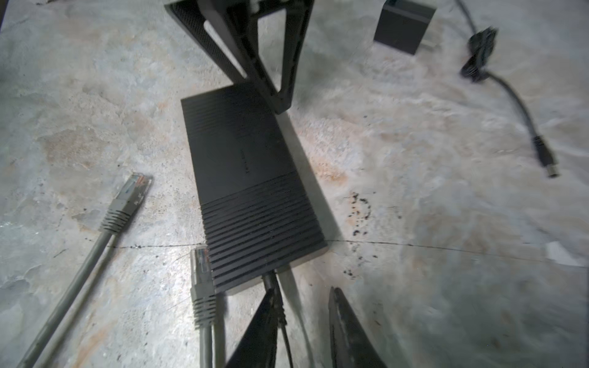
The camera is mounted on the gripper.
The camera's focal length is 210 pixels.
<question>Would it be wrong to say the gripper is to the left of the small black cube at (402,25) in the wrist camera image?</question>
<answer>No.</answer>
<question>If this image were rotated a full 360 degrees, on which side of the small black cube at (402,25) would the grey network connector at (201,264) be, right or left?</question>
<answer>Left.</answer>
